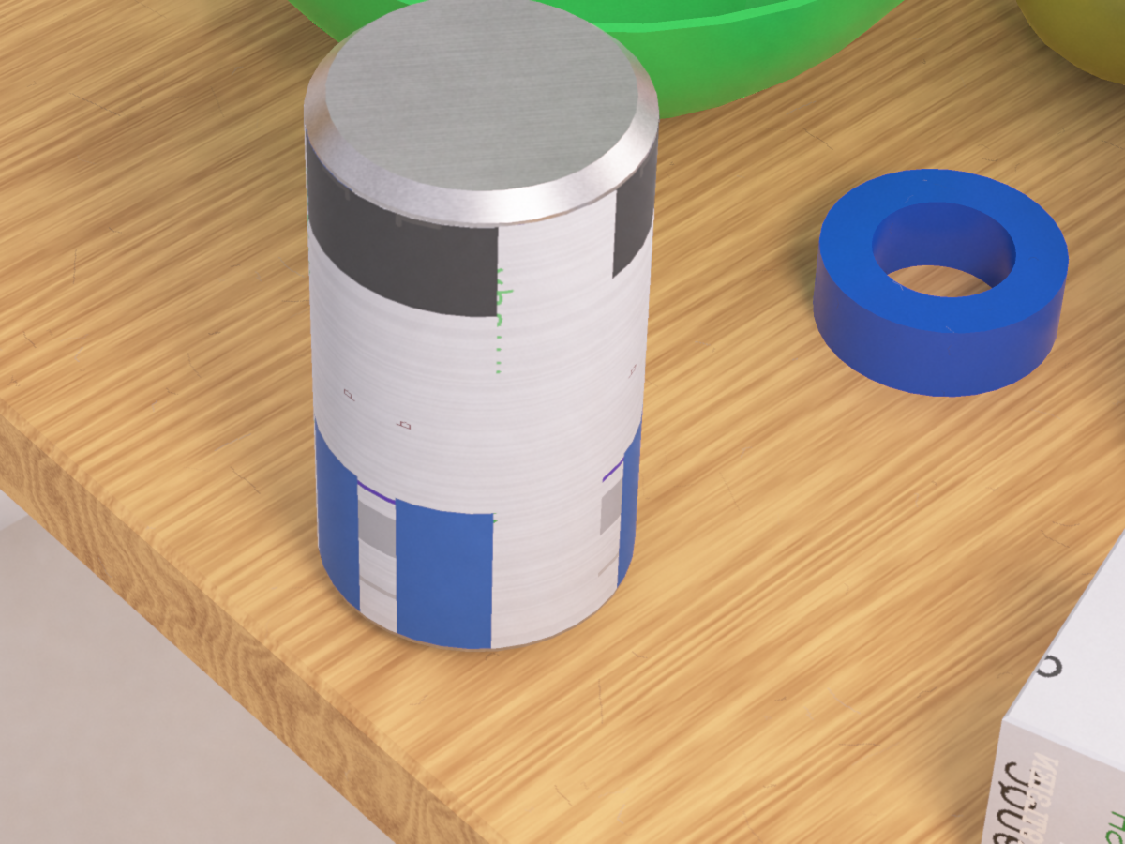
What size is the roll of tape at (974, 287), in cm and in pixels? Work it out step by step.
Actual size ≈ 5.4 cm
Edge pixels: (816, 265), (1062, 300)
Size in the image = √((1062 − 816)² + (300 − 265)²) = 248 px
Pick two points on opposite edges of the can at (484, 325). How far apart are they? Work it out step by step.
Actual size ≈ 6.5 cm
Edge pixels: (310, 325), (647, 325)
Size in the image = 647 − 310 = 337 px
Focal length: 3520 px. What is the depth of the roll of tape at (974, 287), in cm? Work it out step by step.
Depth = focal length × actual size ÷ size in the image = 3520 × 5.4 ÷ 248 = 76.6 cm
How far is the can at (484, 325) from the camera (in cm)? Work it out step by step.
Depth = focal length × actual size ÷ size in the image = 3520 × 6.5 ÷ 337 = 67.9 cm
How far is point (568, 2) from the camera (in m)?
0.866
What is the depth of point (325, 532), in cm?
71.6
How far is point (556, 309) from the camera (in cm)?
65.0
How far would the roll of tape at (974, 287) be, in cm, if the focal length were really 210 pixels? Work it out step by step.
Depth = focal length × actual size ÷ size in the image = 210 × 5.4 ÷ 248 = 4.6 cm
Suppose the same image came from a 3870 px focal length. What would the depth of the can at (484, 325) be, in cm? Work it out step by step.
Depth = focal length × actual size ÷ size in the image = 3870 × 6.5 ÷ 337 = 74.6 cm
